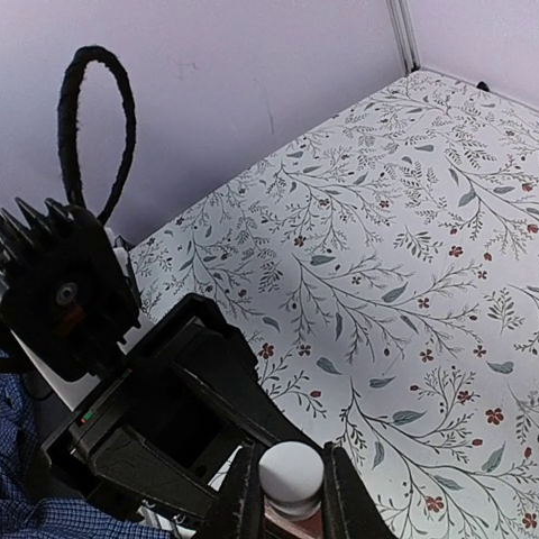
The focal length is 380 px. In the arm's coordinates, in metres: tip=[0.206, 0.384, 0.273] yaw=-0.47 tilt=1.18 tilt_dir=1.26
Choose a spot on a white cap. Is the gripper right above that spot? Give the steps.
White cap: pixel (291, 466)
Where the gripper would land: (398, 510)
Offset right in the image ≈ 0.005 m (measured in the arm's xy plane; from this camera angle, the point appears left of the landing spot)
Offset up in the image ≈ -0.004 m
Image right, in the arm's axes = (cos(yaw), sin(yaw)) = (cos(-0.47), sin(-0.47)) = (0.892, -0.453)
Image up, in the arm's axes = (-sin(yaw), cos(yaw)) = (0.453, 0.892)
Move = offset right * image right + offset up * image up = 0.005 * (0.892, -0.453) + (-0.004) * (0.453, 0.892) = (0.003, -0.006) m
Target = tip + move = (0.206, 0.384) + (0.003, -0.006) = (0.209, 0.378) m
Distance to move = sqrt(0.003^2 + (-0.006)^2) = 0.007 m
Lined up (within 0.02 m)? 0.007 < 0.02, so yes
